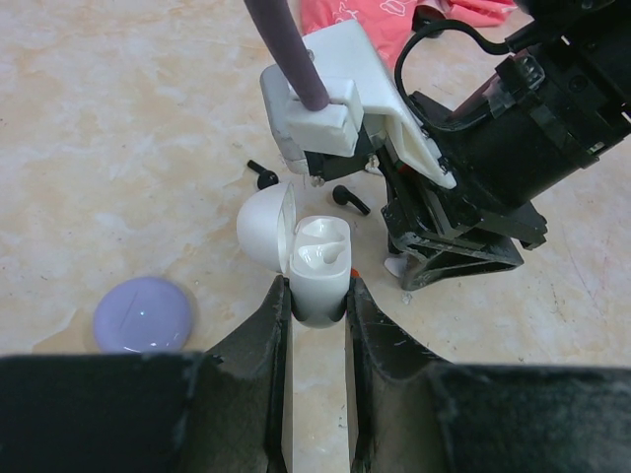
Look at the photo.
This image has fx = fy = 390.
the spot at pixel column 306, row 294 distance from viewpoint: 12.1 cm
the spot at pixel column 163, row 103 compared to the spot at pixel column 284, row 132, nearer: the spot at pixel column 284, row 132
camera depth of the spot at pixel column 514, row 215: 17.7 cm
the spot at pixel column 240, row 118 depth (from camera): 32.7 cm
